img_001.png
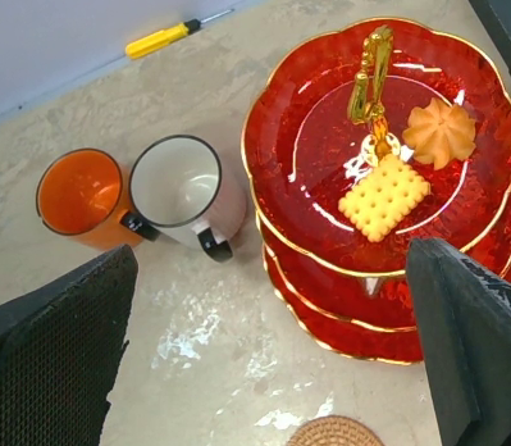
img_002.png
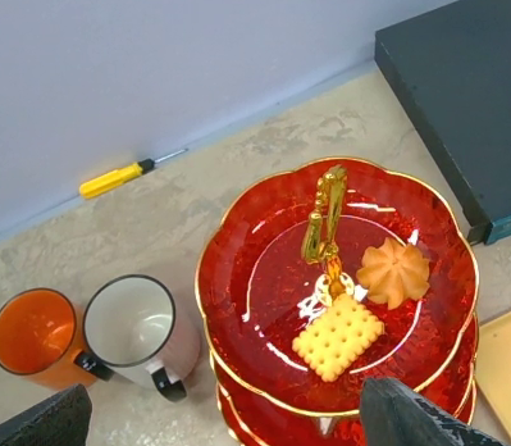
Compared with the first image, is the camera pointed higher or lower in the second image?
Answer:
higher
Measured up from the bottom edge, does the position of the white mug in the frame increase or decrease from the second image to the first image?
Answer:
increase
